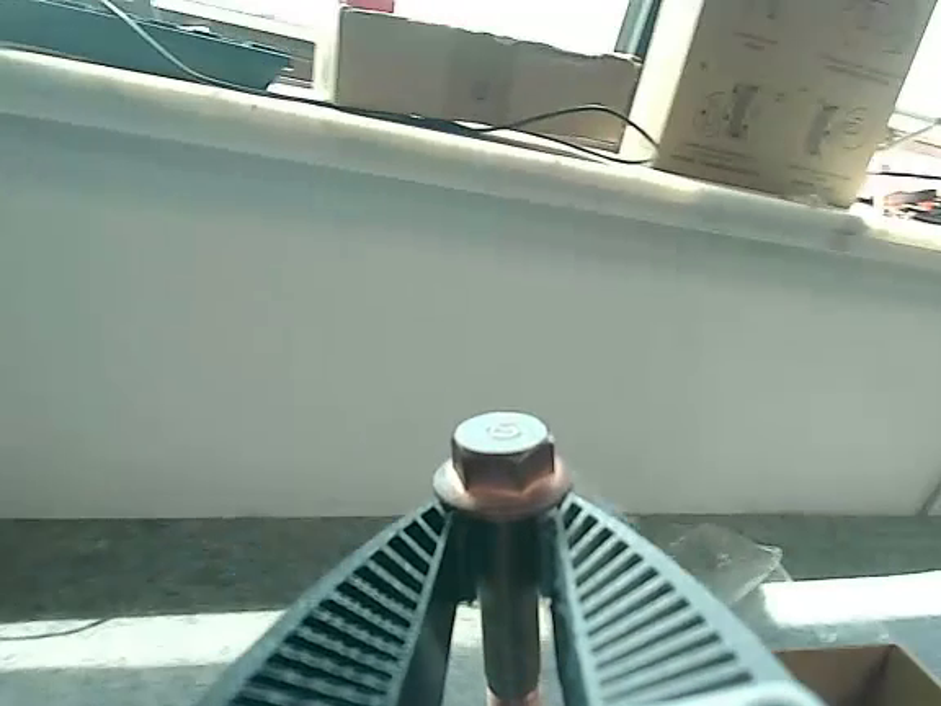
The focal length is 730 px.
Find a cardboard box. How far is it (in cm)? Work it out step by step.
Pixel: (768, 97)
Endpoints: (648, 54), (895, 106)
Apparent span = √((895 − 648)² + (106 − 54)²) = 252 px
Actual span ≈ 18.9 cm
Depth = focal length × actual span / apparent span = 730 × 18.9 / 252 = 54.7 cm
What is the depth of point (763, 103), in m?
0.527
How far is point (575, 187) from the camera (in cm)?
44.9
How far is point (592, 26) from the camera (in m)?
0.779
